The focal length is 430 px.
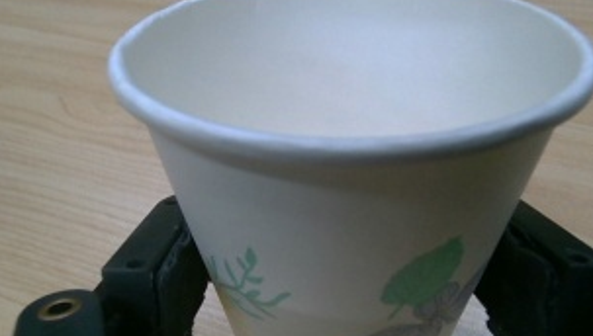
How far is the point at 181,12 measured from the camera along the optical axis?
0.260 ft

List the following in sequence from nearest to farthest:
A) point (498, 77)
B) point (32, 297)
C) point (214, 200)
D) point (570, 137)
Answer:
point (214, 200)
point (498, 77)
point (32, 297)
point (570, 137)

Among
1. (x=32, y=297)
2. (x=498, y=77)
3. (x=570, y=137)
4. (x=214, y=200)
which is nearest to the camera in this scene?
(x=214, y=200)

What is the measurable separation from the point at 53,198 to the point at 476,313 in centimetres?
16.9

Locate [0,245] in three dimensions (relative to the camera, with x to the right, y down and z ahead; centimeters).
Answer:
(-11.5, 3.0, 16.5)

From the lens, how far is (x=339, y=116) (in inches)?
3.84

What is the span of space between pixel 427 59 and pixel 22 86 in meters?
0.235

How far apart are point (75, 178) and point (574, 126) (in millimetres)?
214

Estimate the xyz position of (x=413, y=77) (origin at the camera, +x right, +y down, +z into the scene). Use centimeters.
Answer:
(2.5, -1.9, 9.1)

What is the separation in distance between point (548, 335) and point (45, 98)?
0.246 meters

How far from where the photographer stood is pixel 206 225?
0.061 m

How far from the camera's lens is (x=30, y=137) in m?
0.208

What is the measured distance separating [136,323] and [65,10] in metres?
0.297

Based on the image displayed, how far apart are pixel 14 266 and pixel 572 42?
0.182 meters

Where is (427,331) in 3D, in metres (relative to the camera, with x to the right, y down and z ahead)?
(0.022, 0.027, 0.069)

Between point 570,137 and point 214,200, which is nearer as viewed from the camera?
point 214,200

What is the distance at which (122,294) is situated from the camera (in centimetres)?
6.7

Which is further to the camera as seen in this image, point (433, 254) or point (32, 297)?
point (32, 297)

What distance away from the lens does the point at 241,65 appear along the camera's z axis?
8.9cm

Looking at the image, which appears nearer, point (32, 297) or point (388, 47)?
point (388, 47)

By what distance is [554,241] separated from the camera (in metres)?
0.072

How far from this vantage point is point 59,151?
0.198 meters

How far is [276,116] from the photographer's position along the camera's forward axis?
9.5cm
